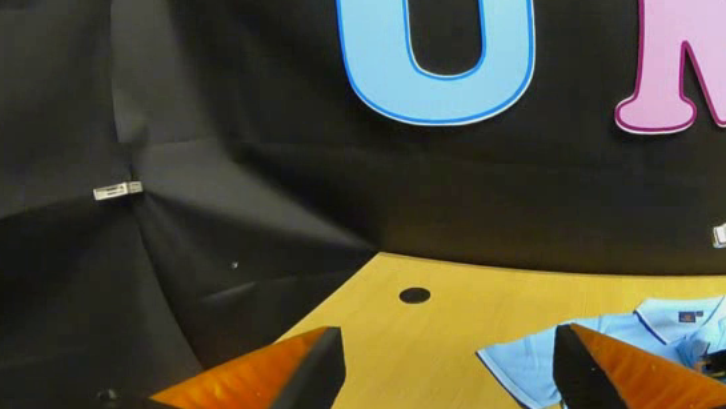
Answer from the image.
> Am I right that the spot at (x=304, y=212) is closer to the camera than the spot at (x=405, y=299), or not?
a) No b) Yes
a
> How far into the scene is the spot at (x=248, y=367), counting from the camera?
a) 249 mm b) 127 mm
b
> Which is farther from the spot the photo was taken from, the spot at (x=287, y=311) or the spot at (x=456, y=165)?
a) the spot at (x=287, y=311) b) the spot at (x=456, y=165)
a
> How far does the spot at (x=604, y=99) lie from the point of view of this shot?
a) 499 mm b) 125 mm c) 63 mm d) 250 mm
a
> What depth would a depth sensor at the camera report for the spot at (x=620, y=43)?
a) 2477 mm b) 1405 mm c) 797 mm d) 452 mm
d
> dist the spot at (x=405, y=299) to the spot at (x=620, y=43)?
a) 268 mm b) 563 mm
b
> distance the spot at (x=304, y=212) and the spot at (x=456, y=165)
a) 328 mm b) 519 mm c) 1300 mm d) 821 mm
a
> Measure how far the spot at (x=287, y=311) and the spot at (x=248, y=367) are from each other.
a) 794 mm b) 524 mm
a
